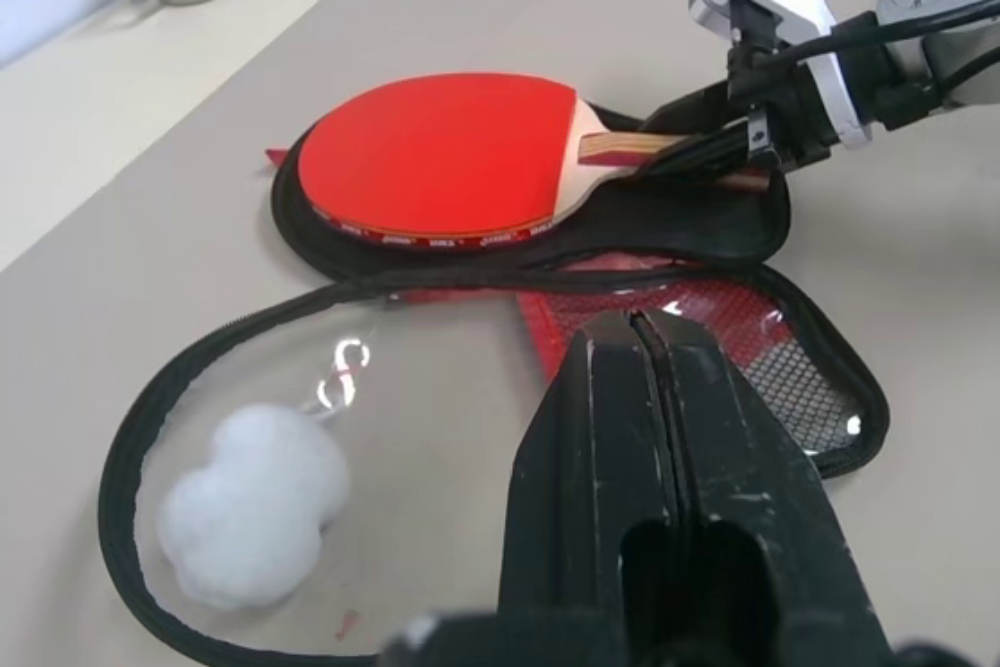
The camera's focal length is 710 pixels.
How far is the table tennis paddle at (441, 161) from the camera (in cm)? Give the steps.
Physical span: about 18.1 cm
Endpoints: (300, 161), (640, 161)
Span in the image = 640 - 300 = 340 px
Distance from the camera = focal length * physical span / span in the image = 710 * 18.1 / 340 = 37.8 cm
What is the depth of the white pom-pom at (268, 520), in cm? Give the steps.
Physical span: about 4.8 cm
Endpoints: (199, 469), (318, 557)
Span in the image = sqrt((318 - 199)^2 + (557 - 469)^2) = 148 px
Distance from the camera = focal length * physical span / span in the image = 710 * 4.8 / 148 = 23.0 cm
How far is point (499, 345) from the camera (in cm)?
30.5
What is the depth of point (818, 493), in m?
0.064
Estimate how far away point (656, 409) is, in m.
0.069
